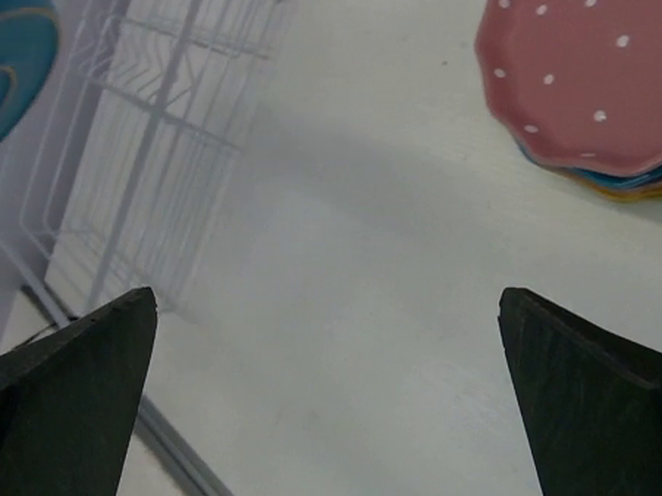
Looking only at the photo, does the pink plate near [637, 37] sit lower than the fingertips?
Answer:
No.
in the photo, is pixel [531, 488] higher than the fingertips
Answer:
No.
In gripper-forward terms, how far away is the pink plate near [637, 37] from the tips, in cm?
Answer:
Approx. 17.0 cm.
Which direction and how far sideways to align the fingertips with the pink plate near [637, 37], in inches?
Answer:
Looks like 6.1 in to the right.
